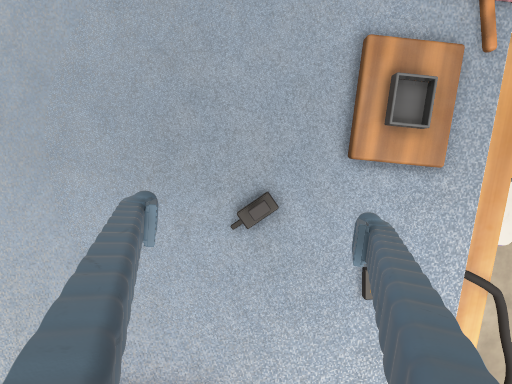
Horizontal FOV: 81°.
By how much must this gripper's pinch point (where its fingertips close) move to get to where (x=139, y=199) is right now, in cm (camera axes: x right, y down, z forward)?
(-10.5, -2.6, -3.0)

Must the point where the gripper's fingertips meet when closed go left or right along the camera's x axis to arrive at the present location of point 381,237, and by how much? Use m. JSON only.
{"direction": "right", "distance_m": 0.095}

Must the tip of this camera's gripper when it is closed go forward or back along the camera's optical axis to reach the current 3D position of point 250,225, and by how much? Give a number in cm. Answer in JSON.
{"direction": "forward", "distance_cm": 14.3}

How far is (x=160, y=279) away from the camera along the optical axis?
18.31 inches

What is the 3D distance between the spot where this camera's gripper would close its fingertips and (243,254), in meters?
0.173

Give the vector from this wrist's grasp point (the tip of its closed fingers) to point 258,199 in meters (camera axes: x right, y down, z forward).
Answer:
(0.004, -0.022, 0.139)

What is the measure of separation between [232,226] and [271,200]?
7.0 cm

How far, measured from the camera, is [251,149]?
0.441 meters

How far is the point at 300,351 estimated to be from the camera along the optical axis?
48.3 centimetres

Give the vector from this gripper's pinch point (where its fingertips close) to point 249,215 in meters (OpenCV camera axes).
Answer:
(-0.010, 0.002, 0.141)

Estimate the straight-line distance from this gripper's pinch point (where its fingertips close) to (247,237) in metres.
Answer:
0.161

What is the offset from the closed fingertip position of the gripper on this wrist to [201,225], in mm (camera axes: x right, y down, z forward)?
(-82, 18, 154)

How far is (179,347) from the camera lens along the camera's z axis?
0.480m

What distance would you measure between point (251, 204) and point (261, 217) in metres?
0.024

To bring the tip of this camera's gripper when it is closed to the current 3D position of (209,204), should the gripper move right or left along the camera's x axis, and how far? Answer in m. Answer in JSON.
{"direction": "left", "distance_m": 0.070}

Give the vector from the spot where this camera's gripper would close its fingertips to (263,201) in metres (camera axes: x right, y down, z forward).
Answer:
(0.011, -0.019, 0.131)

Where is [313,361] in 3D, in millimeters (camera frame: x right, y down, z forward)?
(93, 273, 485)

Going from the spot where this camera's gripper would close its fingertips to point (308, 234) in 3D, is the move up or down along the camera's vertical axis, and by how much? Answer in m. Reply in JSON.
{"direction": "down", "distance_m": 0.032}

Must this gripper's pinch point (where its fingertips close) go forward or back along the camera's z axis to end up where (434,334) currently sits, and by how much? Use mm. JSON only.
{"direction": "back", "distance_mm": 201}

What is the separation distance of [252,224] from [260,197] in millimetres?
42
